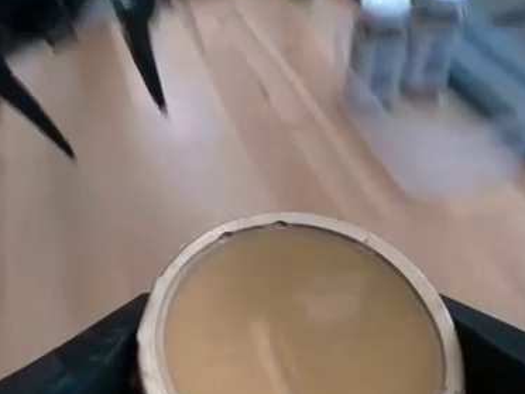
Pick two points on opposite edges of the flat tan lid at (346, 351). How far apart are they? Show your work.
True size ≈ 5.9 cm
Edge pixels: (137, 351), (459, 351)
Size in pixels = 459 − 137 = 322 px
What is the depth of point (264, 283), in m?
0.101
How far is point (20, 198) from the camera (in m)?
0.432
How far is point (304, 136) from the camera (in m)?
0.465
